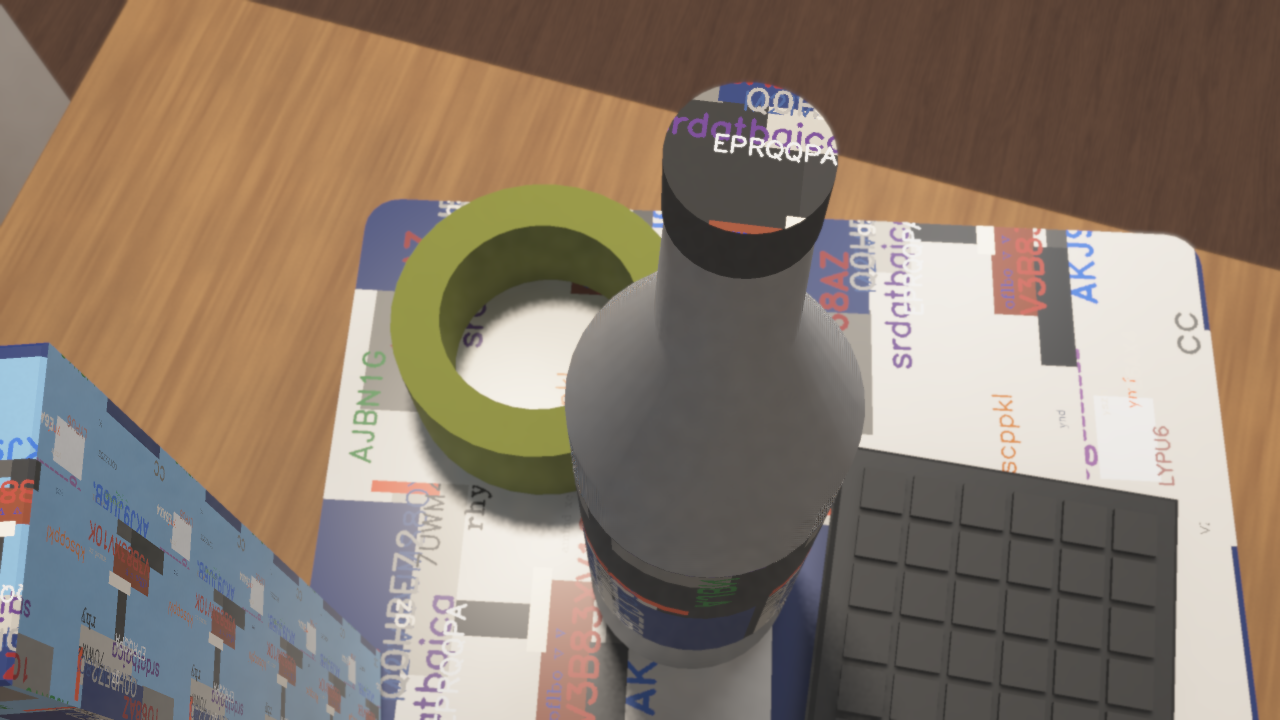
From the look of it, the spot at pixel (739, 619) is 40.8 cm from the camera.
From the look of it, the spot at pixel (974, 164) is 165.6 cm from the camera.
From the look of it, the bottle seen at (716, 389) is 27.6 cm from the camera.
From the look of it, the spot at pixel (1152, 474) is 51.3 cm from the camera.
From the look of it, the spot at pixel (317, 220) is 55.8 cm from the camera.
From the look of it, the spot at pixel (214, 234) is 55.6 cm from the camera.
